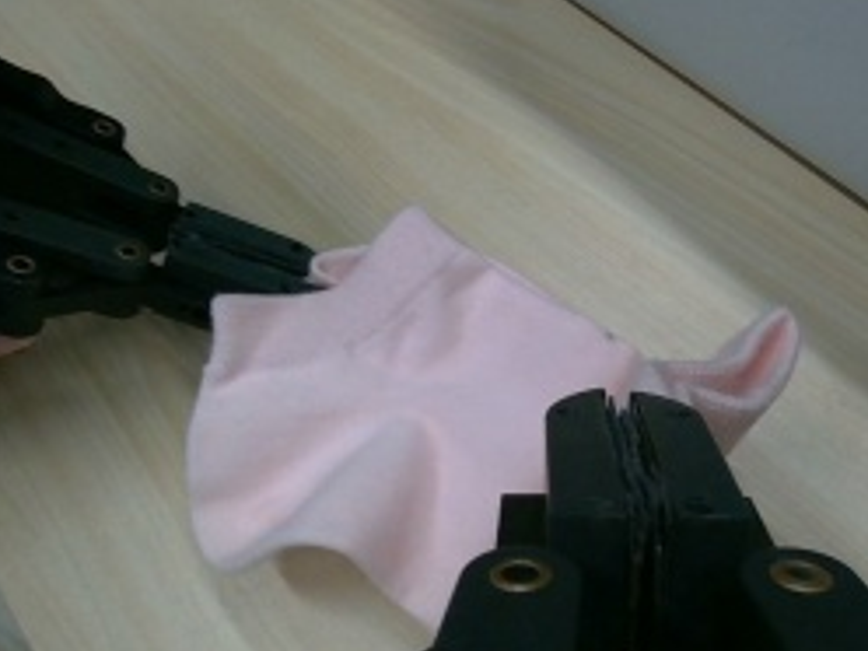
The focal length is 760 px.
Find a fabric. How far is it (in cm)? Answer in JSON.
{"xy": [390, 411], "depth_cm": 18.0}
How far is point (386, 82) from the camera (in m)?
0.26
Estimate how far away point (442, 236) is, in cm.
18.9
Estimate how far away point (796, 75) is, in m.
0.19
